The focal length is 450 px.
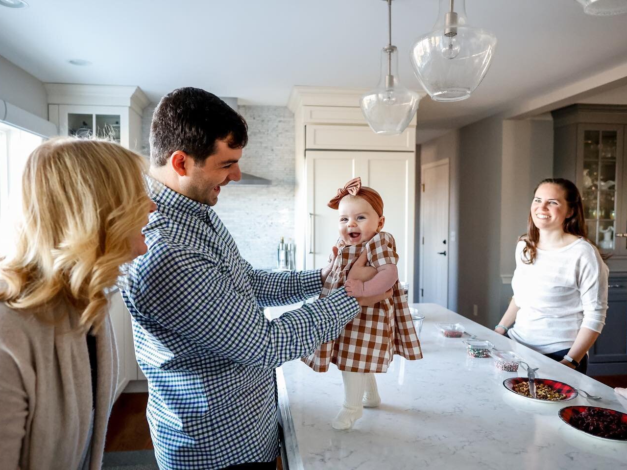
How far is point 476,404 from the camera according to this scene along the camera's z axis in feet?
4.06

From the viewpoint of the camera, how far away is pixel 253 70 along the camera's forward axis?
319 centimetres

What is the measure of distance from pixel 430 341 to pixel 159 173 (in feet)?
4.41

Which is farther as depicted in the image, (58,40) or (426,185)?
(426,185)

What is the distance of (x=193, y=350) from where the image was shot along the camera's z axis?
950mm

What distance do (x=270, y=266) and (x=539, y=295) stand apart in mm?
2735

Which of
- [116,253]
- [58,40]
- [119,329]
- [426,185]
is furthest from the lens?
[426,185]

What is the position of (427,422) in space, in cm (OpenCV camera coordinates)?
(28, 47, 112)

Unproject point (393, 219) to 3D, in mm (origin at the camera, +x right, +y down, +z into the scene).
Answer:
(689, -138, 3913)

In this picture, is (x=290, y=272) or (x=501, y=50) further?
(x=501, y=50)

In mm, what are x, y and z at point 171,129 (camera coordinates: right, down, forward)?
(-314, -231, 987)

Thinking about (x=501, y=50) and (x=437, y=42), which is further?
(x=501, y=50)

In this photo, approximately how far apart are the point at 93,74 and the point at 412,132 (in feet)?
8.30

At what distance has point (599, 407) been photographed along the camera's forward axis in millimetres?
1195

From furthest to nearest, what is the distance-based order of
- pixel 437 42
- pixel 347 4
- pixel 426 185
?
pixel 426 185 → pixel 347 4 → pixel 437 42

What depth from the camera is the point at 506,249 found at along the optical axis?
4.47 metres

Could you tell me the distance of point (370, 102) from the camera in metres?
1.89

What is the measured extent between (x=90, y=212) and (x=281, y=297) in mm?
718

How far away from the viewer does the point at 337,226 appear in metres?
3.83

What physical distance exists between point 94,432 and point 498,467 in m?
0.79

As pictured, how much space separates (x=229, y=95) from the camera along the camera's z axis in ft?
12.7

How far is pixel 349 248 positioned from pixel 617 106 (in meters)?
3.89

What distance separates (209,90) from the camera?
3.68 m
